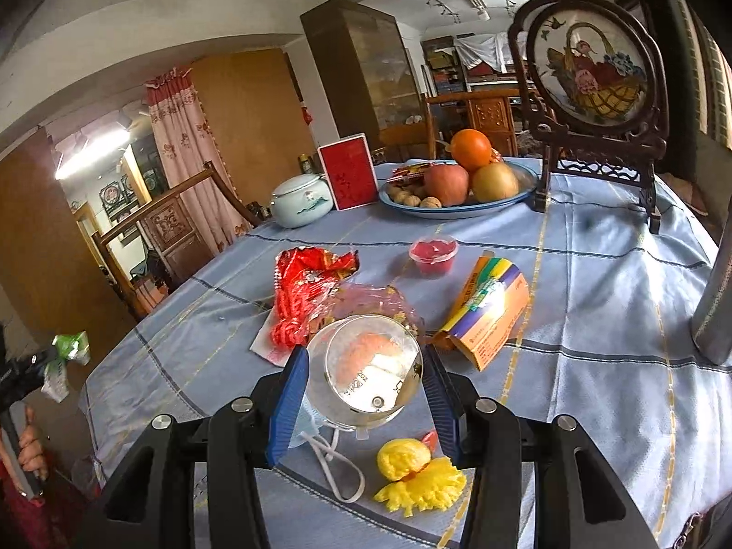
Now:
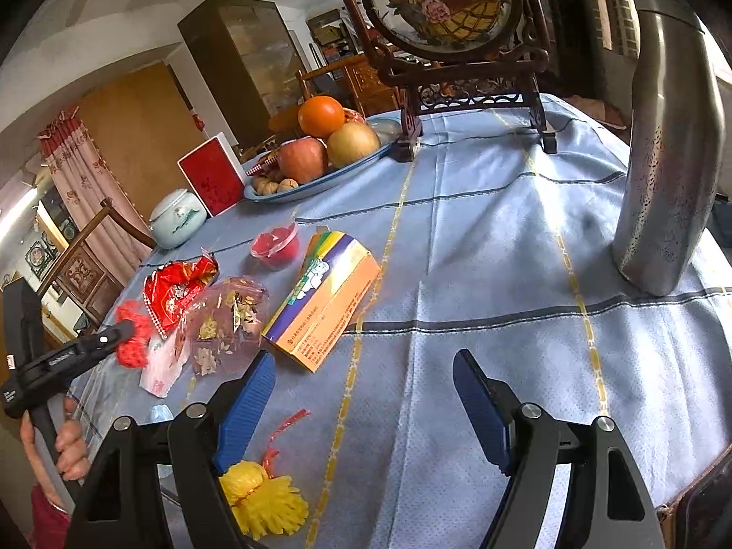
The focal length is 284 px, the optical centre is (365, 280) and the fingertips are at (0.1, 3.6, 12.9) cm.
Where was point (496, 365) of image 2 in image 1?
[612, 389]
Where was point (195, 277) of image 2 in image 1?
[335, 267]
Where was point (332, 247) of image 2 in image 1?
[504, 271]
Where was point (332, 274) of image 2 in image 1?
[504, 294]
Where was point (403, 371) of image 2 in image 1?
[550, 383]
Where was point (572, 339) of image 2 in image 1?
[659, 381]
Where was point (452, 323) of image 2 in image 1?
[585, 353]
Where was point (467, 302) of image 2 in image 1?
[596, 341]
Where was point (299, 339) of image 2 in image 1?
[478, 340]
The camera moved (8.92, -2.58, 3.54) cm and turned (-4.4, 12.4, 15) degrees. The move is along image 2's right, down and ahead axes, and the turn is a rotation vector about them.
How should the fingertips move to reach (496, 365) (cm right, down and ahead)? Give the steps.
In image 1: (612, 389)
Lens distortion: too large to triangulate
Estimated depth ≈ 14.5 cm
Right of the camera ≈ 7.5 cm
Down from the camera ≈ 4.9 cm
Offset = (right, down, depth) - fingertips = (7.5, 4.9, 14.5) - (0.1, 3.6, 12.9) = (7.4, 1.3, 1.6) cm
Between the fingers? no
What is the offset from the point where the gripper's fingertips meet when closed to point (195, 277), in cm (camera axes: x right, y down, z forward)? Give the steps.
In image 1: (335, 267)
Lens distortion: too large to triangulate
Estimated depth ≈ 28.4 cm
Right of the camera ≈ -19.6 cm
Down from the camera ≈ -0.4 cm
Offset = (right, down, depth) - fingertips = (-19.6, -0.4, 28.4) - (0.1, 3.6, 12.9) = (-19.7, -4.0, 15.5) cm
Between the fingers? no
